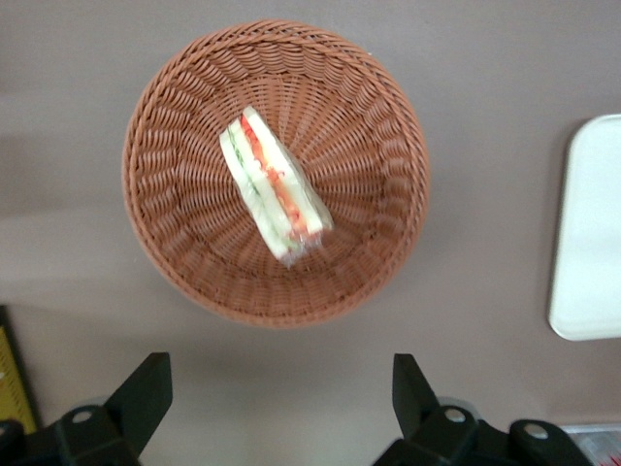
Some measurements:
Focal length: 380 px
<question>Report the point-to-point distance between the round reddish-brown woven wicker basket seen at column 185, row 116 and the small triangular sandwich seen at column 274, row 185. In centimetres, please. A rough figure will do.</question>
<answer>~14 centimeters</answer>
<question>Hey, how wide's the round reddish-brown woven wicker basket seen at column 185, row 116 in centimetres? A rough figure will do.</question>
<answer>~29 centimeters</answer>
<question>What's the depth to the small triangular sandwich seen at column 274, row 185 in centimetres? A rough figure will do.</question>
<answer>~31 centimeters</answer>
